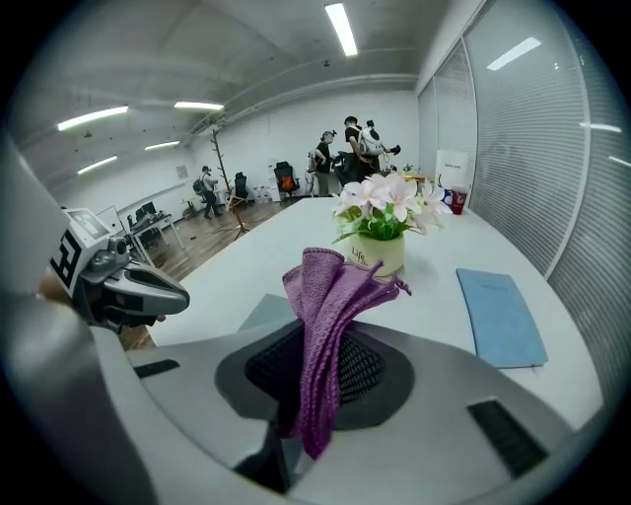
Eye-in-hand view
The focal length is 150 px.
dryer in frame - No.
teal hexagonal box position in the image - No teal hexagonal box in this image.
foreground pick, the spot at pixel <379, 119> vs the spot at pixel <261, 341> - The spot at pixel <261, 341>.
